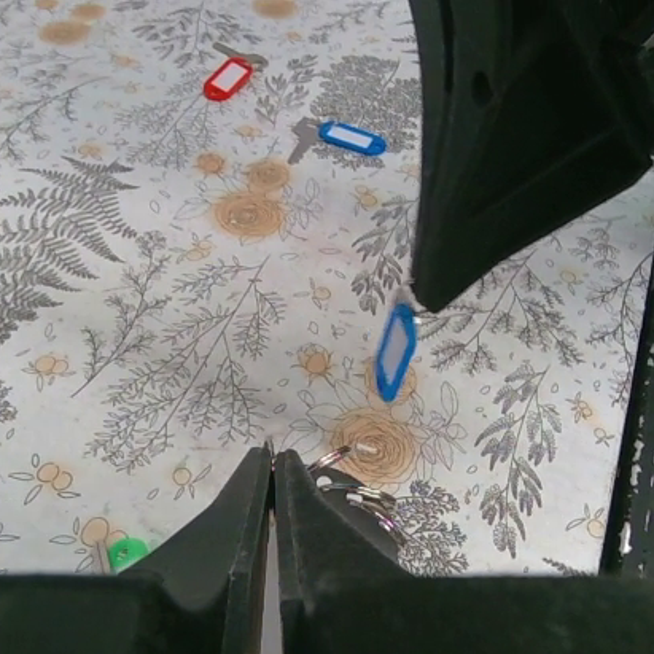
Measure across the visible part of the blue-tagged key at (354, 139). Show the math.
Real span ≈ 4.7 cm
Endpoints: (321, 128), (384, 149)
Span in pixels = √((384 - 321)² + (149 - 128)²) = 66 px
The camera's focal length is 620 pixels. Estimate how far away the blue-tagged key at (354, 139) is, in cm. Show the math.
Distance from the camera = focal length · real span / span in pixels = 620 · 4.7 / 66 = 44.2 cm
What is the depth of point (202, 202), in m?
0.38
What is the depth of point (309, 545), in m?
0.09
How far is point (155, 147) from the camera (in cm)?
41.1
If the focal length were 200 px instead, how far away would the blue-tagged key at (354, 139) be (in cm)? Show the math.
Distance from the camera = focal length · real span / span in pixels = 200 · 4.7 / 66 = 14.2 cm
